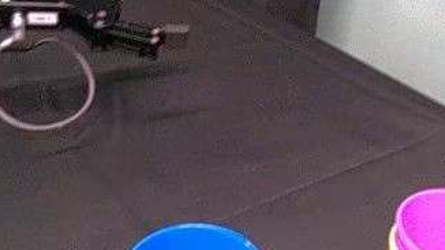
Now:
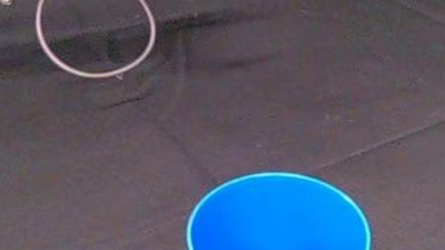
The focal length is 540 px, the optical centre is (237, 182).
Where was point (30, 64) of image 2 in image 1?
out of view
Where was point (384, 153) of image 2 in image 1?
[294, 199]
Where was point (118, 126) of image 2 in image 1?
[58, 173]
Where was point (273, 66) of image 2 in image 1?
[201, 118]
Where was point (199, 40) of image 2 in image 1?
[134, 92]
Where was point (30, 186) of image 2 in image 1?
out of view
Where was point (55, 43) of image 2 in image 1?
out of view
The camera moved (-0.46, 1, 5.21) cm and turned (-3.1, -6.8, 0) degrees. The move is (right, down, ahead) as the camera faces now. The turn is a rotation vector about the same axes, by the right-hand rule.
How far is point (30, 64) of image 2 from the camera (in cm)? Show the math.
Match in image 1: out of view, so can't triangulate
Depth ≈ 47.0 cm
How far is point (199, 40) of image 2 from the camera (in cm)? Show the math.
Match in image 1: (134, 92)
Lens distortion: small
With the camera's turn undone = (134, 92) rotated by (3.1, 6.8, 0) degrees = (199, 63)
Disparity in y = 63 - 40 = 23 px
Pixels from centre = 63 - 182 = -119 px
Depth = (focal length * move down - pixels from centre * move ahead) / disparity = (540 * 1 - (-119) * 5.21) / 23 = (540 - (-619.99)) / 23 = 1159.99 / 23 = 50.4 cm
